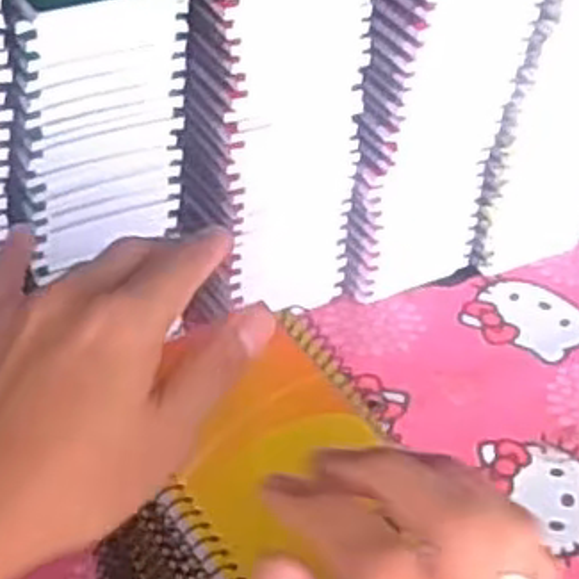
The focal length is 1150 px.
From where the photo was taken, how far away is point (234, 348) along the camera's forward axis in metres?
0.397

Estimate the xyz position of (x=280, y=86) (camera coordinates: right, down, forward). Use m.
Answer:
(-0.005, -0.113, 0.637)

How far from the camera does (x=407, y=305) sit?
31.17 inches

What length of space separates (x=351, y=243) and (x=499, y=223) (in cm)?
11.5

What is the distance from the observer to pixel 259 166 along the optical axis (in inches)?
26.31

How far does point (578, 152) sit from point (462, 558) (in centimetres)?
54.0

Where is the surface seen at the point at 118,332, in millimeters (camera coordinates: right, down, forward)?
(-55, 14, 370)

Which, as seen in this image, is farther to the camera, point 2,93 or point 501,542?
point 2,93

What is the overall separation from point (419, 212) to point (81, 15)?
28.8 centimetres

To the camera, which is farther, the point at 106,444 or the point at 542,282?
the point at 542,282

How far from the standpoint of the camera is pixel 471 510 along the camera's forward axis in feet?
1.009

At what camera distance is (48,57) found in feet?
1.850

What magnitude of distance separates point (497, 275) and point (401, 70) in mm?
216

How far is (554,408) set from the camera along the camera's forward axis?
2.376 feet

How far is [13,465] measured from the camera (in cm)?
34.5

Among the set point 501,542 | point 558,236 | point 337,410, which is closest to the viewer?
point 501,542

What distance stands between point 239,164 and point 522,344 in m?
0.241

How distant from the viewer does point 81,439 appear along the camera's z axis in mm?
352

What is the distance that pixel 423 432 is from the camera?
2.290 feet

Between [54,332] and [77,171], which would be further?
[77,171]

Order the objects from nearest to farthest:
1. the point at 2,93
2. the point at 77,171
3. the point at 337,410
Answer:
1. the point at 337,410
2. the point at 2,93
3. the point at 77,171

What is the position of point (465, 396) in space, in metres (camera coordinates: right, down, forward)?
(0.110, 0.067, 0.725)

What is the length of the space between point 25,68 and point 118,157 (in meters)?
0.085
